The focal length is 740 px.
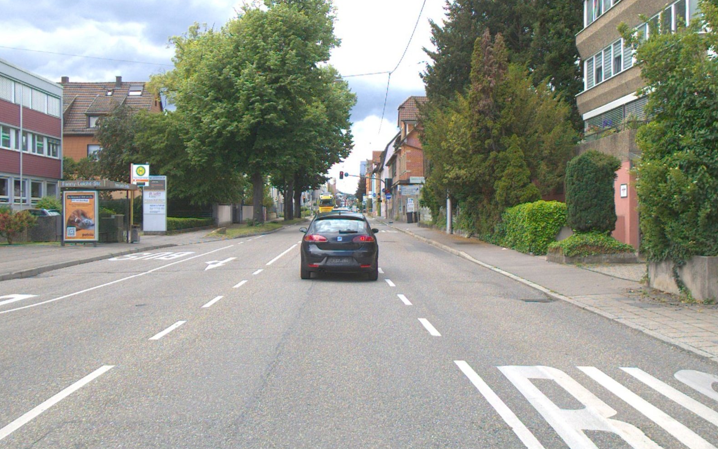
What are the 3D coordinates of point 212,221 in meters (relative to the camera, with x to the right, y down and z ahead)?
(-11.15, -0.19, 55.67)

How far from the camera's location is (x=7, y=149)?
1889 inches

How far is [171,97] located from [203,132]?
10.0 m

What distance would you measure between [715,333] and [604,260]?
1070 cm

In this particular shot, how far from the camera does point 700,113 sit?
38.5ft

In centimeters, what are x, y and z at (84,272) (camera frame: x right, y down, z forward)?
(-765, 127, 2042)

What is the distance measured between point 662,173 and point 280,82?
4040cm

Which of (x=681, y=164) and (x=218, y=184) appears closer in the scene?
(x=681, y=164)

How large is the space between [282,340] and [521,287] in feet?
26.6

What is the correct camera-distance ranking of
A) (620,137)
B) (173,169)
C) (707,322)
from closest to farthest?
(707,322)
(620,137)
(173,169)

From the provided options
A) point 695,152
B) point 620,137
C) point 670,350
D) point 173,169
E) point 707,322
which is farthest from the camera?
point 173,169

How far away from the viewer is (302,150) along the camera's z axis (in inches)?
1968

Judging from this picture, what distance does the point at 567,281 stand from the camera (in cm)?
1579

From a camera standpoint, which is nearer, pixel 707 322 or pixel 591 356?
pixel 591 356

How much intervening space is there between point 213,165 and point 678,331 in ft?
160

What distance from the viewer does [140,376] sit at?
6716 mm

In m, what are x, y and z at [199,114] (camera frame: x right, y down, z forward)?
(-10.56, -6.92, 48.39)

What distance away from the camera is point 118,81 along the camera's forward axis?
73.2 m

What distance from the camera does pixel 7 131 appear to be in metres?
48.0

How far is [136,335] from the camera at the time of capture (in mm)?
9040

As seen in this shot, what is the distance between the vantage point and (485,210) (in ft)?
99.3

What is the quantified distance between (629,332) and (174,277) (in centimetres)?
1186

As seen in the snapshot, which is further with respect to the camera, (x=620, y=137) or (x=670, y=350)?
(x=620, y=137)
